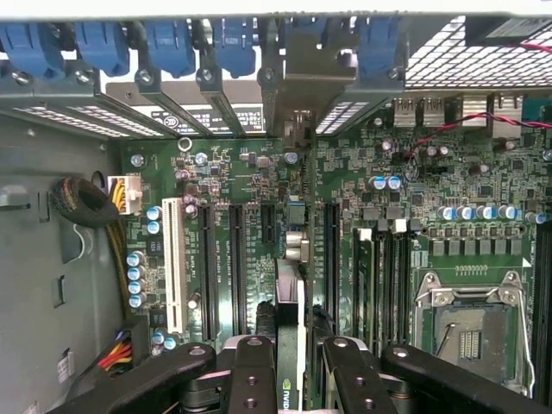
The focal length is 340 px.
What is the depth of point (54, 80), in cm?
10.9
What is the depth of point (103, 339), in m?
0.21
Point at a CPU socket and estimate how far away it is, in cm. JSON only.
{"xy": [470, 324], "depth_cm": 22.9}
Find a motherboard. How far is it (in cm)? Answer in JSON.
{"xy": [432, 185], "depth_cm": 22.3}
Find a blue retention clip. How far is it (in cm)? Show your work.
Location: (168, 44)
Opposite edges: (150, 52), (189, 42)
Size in the image = √((189 − 150)² + (52 − 42)²) = 40 px
Actual size ≈ 1.2 cm
Depth = focal length × actual size ÷ size in the image = 340 × 1.2 ÷ 40 = 10.2 cm
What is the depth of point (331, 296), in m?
0.23
